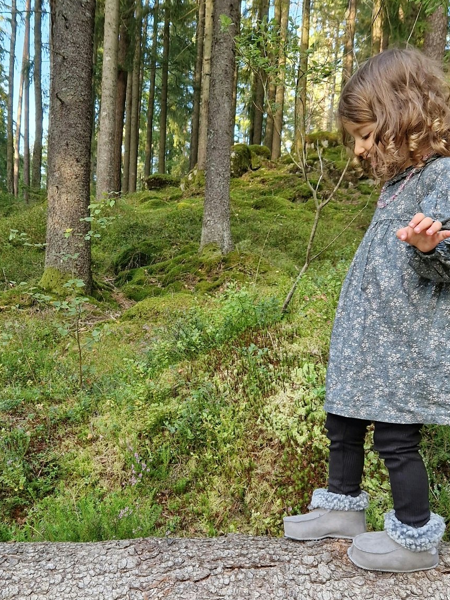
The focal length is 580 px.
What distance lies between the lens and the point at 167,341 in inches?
196

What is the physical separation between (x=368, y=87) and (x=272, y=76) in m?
3.65

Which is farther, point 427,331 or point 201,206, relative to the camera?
point 201,206

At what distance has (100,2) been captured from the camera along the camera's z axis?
16.1 metres

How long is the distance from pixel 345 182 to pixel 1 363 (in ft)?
38.9

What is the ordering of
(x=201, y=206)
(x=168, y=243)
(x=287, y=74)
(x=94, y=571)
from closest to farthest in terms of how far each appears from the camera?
1. (x=94, y=571)
2. (x=287, y=74)
3. (x=168, y=243)
4. (x=201, y=206)

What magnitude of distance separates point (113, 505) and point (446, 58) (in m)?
4.81

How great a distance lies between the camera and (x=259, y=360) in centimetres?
407

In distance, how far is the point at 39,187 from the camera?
27.4m

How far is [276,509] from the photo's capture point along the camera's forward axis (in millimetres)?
3193

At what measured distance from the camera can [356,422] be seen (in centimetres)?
234

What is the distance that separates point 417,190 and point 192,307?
3.74 meters

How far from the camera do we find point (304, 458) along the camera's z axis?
336 cm

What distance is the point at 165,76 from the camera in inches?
817

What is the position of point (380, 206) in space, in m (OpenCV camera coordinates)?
(0.63, -0.37, 2.47)

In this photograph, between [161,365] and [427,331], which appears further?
[161,365]

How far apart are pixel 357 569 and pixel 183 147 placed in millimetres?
38410

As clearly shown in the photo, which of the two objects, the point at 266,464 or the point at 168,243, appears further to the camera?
the point at 168,243

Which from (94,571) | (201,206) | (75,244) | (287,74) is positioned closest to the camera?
(94,571)

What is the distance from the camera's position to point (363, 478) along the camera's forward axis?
3.20 meters

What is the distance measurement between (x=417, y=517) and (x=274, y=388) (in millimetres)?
1793

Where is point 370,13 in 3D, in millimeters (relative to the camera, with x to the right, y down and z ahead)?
(5811, -11492, 25128)

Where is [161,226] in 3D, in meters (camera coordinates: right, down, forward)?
(-1.28, -1.42, 11.60)
